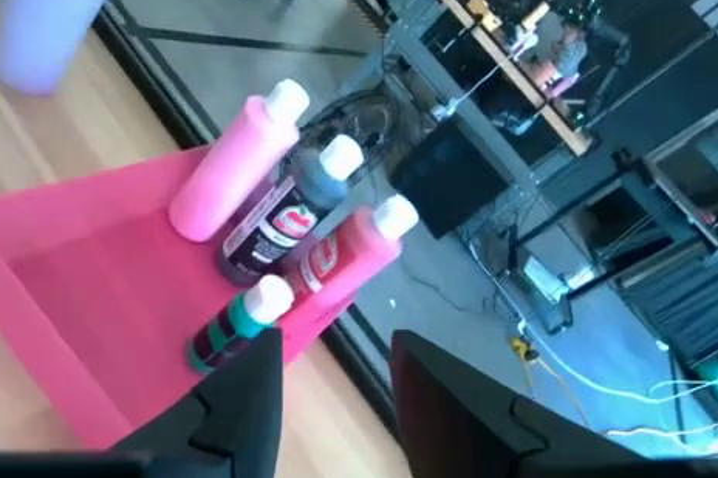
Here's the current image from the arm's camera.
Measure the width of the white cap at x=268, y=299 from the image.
0.032 m
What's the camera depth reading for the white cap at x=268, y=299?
0.329 m
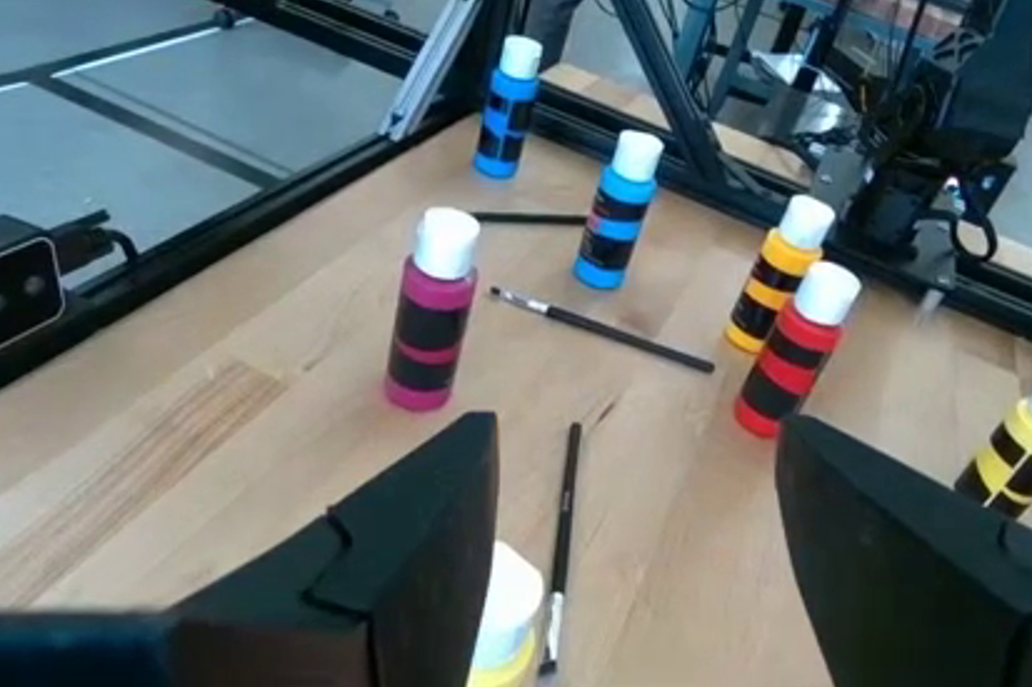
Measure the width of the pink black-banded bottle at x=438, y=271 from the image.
0.031 m
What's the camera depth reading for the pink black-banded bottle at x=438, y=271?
0.356 m
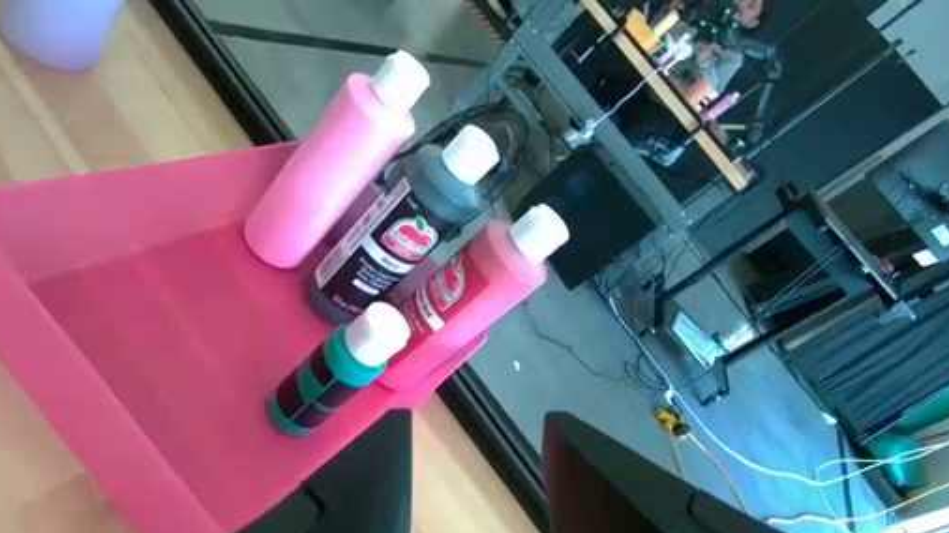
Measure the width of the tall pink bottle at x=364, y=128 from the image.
0.044 m
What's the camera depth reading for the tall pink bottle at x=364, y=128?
0.350 m
